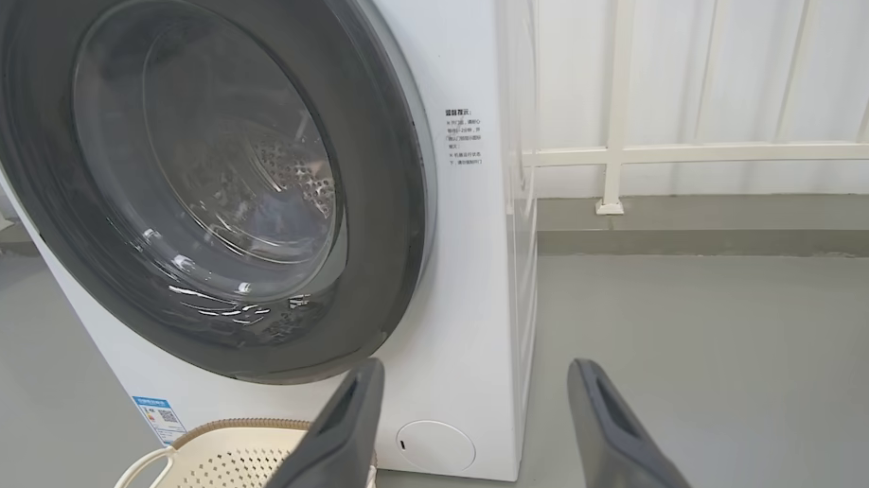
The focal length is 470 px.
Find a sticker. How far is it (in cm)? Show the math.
Pixel: (463, 126)
Edge pixels: (463, 109), (463, 165)
Size in the image = 165 − 109 = 56 px
Real size ≈ 4.4 cm
Distance from the camera = focal length × real size ÷ size in the image = 470 × 4.4 ÷ 56 = 36.9 cm
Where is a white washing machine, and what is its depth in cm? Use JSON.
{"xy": [227, 209], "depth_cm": 53.7}
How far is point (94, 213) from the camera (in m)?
0.486
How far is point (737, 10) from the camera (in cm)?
95.1
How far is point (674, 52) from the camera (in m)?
1.009
